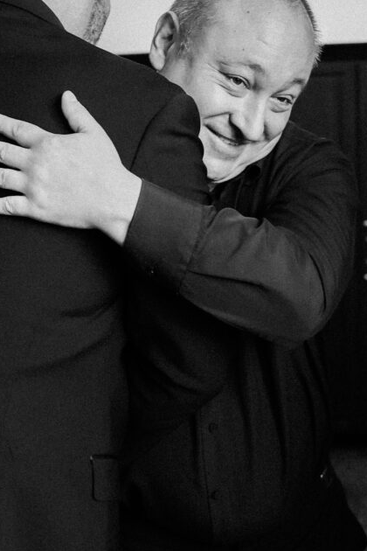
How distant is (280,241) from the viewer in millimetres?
1128

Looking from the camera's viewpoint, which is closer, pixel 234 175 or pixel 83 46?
pixel 83 46

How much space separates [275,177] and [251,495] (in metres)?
0.44

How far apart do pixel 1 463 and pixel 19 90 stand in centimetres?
41

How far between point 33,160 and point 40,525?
1.30ft

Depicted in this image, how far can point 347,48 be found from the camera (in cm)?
513

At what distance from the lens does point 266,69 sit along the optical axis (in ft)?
4.23

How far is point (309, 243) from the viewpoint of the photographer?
3.88 ft

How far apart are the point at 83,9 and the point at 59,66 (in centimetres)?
17

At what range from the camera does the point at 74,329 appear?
3.49 ft

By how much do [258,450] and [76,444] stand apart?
348 mm

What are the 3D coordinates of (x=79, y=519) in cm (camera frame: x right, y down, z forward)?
(-12, 27, 110)

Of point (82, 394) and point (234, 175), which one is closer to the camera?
point (82, 394)

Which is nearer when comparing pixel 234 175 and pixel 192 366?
pixel 192 366

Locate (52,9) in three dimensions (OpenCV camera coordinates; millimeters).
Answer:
(-159, -323, 1155)

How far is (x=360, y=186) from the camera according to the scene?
17.2 feet

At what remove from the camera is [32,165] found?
102 cm

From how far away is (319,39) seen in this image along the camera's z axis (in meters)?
1.41

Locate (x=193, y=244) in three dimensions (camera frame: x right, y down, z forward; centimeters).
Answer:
(1, -3, 108)

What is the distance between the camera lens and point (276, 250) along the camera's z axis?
1115 millimetres

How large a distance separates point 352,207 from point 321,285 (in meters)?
0.22
